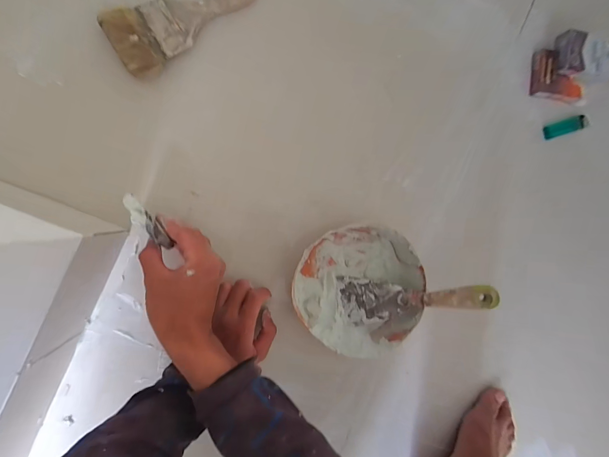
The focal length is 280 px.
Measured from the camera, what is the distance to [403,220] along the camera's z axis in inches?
16.81

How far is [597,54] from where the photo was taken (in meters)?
0.419

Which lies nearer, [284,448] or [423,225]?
[284,448]

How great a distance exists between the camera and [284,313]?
0.412 meters

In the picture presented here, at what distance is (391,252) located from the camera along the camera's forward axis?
412 millimetres

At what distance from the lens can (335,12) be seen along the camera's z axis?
407 millimetres

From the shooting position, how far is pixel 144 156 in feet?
1.161

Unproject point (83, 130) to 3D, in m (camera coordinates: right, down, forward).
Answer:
(-0.273, -0.121, 0.345)

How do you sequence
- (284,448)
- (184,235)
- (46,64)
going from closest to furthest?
(284,448)
(184,235)
(46,64)

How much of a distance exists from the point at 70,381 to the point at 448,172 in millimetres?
594

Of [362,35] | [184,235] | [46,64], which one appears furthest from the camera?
[362,35]

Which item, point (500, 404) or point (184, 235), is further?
point (500, 404)

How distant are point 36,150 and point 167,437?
1.166ft

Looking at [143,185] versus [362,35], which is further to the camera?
[362,35]

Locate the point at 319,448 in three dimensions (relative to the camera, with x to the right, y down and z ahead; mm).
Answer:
(14, 196, 248)

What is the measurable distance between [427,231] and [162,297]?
36.9 centimetres

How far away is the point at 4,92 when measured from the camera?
323 millimetres

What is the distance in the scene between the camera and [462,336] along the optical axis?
459mm

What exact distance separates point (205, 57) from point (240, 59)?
0.047 meters

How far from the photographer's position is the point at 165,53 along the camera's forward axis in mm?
340

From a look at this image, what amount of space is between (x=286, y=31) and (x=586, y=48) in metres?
0.458

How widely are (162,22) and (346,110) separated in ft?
0.848

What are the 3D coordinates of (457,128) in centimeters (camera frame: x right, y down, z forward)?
(25.2, -16.4, 46.0)
